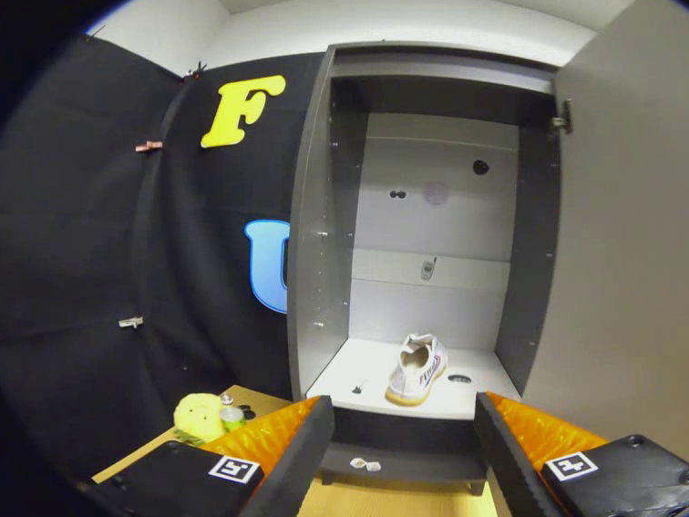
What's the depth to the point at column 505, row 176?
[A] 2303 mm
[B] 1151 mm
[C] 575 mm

[C] 575 mm

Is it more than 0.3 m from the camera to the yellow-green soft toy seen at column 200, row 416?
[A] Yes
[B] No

[A] Yes

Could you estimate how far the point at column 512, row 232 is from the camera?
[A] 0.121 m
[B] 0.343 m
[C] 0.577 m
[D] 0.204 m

[C] 0.577 m

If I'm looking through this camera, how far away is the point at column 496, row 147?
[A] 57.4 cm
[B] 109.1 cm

[A] 57.4 cm

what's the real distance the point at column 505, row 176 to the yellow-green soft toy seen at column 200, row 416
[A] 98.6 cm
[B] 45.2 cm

[A] 98.6 cm

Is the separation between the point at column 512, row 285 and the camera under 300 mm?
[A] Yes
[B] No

[B] No

